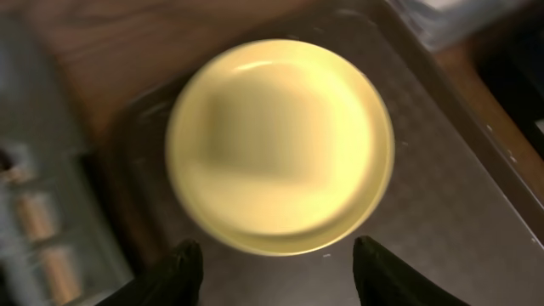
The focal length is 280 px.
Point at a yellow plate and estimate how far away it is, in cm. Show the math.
Pixel: (280, 144)
Edge pixels: (167, 147), (393, 147)
Span in the image = 393 - 167 = 226 px
Physical span ≈ 19.8 cm
Depth = focal length · physical span / span in the image = 280 · 19.8 / 226 = 24.5 cm
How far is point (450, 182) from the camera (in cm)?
24.0
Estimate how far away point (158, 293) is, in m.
0.065
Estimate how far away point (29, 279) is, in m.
0.212
